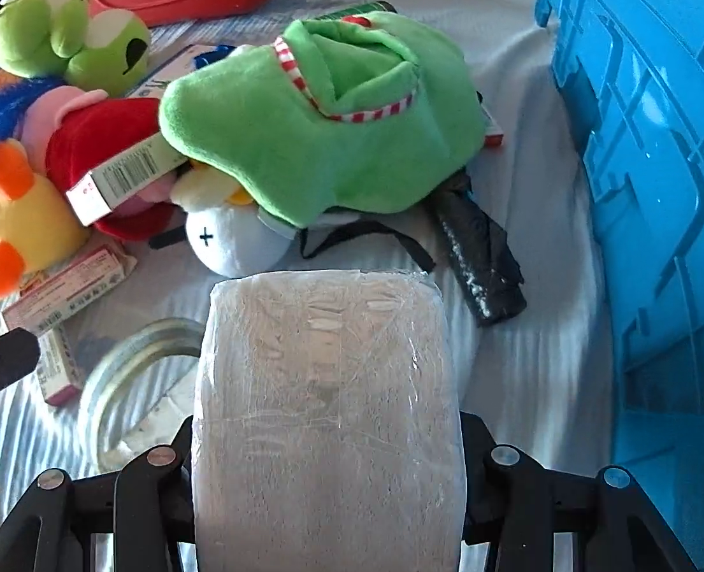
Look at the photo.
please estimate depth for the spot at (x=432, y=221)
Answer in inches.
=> 10.3 in
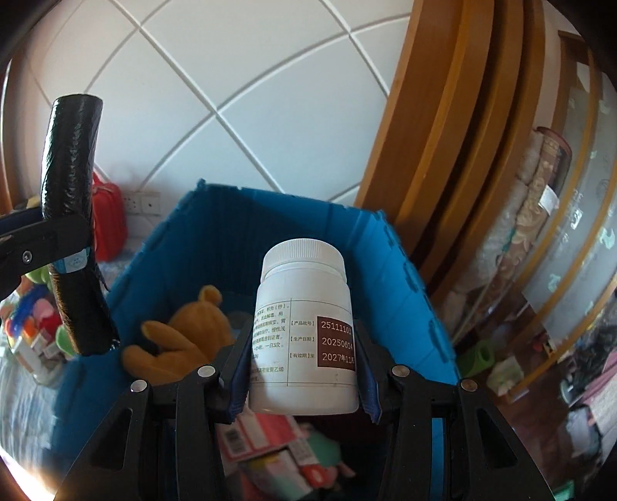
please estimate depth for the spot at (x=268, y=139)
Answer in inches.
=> 21.4 in
